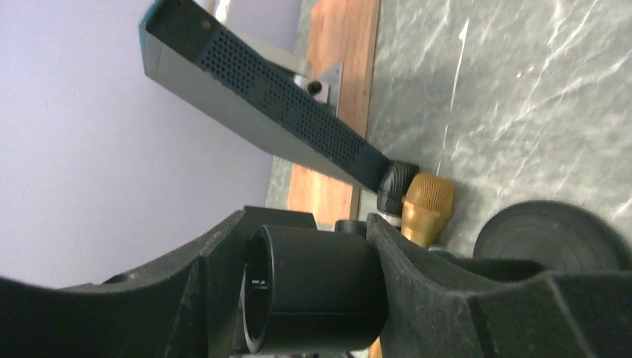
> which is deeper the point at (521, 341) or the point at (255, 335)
The point at (255, 335)
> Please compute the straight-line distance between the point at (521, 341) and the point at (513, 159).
288mm
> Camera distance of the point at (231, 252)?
112mm
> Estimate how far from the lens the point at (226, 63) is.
280mm
